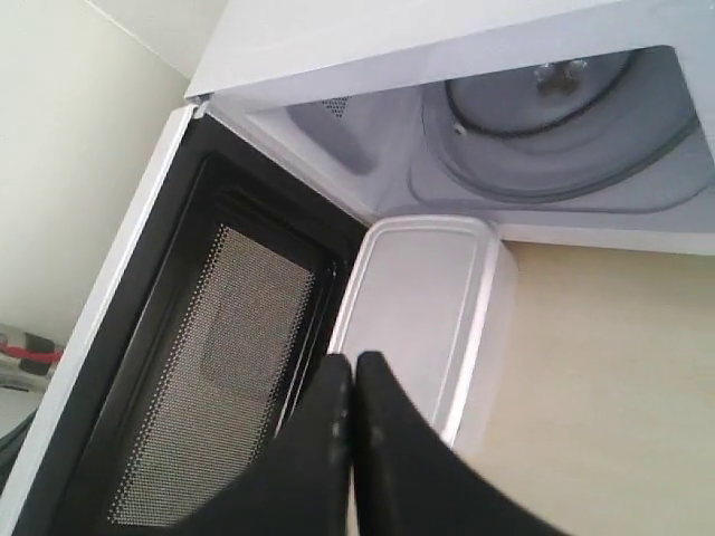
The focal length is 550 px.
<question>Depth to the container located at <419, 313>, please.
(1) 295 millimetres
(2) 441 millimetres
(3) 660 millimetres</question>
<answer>(2)</answer>
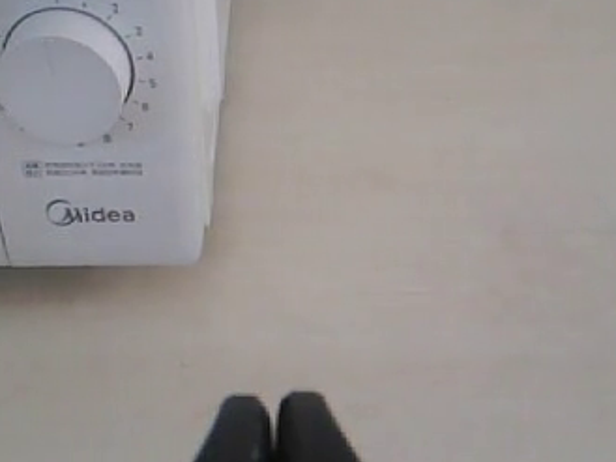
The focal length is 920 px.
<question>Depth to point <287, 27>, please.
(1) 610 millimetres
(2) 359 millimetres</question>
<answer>(1)</answer>
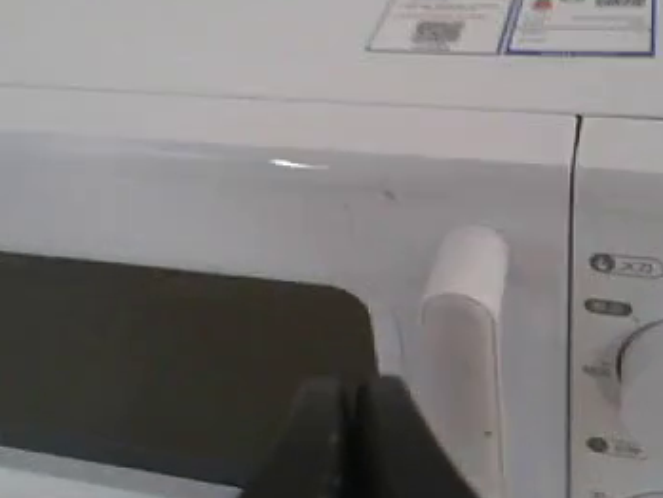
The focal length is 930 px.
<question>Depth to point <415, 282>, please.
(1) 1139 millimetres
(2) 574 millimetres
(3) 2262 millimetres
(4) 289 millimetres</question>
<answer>(4)</answer>
